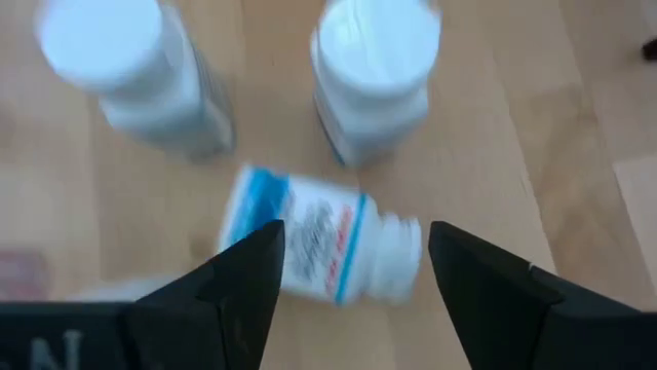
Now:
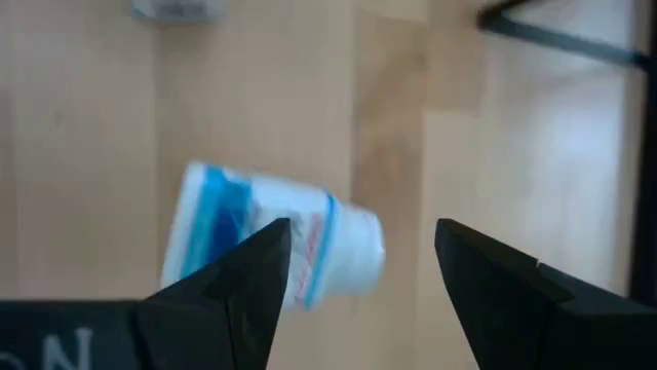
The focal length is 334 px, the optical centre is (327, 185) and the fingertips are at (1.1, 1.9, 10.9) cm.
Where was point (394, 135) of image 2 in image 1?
[584, 197]
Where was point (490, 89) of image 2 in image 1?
out of view
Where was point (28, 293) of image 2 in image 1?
out of view
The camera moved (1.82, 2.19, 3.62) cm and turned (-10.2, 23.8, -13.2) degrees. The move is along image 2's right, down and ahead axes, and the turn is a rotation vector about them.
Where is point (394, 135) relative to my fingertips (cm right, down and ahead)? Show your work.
Match in image 1: (584, 197)
Lens distortion: small
With the camera's turn undone = (584, 197) rotated by (10.2, -23.8, 13.2) degrees = (408, 174)
Shift in y = 174 - 135 = 39 px
Pixels from centre = 174 - 185 = -11 px
Depth = (focal length * move down - pixels from centre * move ahead) / shift = (334 * 2.19 - (-11) * 3.62) / 39 = (731.46 - (-39.82)) / 39 = 771.28 / 39 = 19.8 cm
Right of the camera = (x - centre x) * depth / focal length = (394 - 327) * 19.8 / 334 = 4.0 cm
Down from the camera = (y - centre y) * depth / focal length = (135 - 185) * 19.8 / 334 = -3.0 cm
From the fingertips = (right, down, depth) - fingertips = (4.0, -3.0, 19.8) - (1.1, 1.9, 10.9) = (2.9, -4.9, 8.9) cm
Would the fingertips close on that exact spot? no
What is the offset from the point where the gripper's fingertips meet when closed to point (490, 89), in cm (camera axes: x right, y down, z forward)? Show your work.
Match in image 1: out of view, so can't triangulate
Depth by eye ~ 22.2 cm
Right of the camera = (x - centre x) * depth / focal length = (490 - 327) * 22.2 / 334 = 10.8 cm
Down from the camera = (y - centre y) * depth / focal length = (89 - 185) * 22.2 / 334 = -6.4 cm
From the fingertips = (right, down, depth) - fingertips = (10.8, -6.4, 22.2) - (1.1, 1.9, 10.9) = (9.7, -8.3, 11.3) cm
Would the fingertips close on that exact spot? no
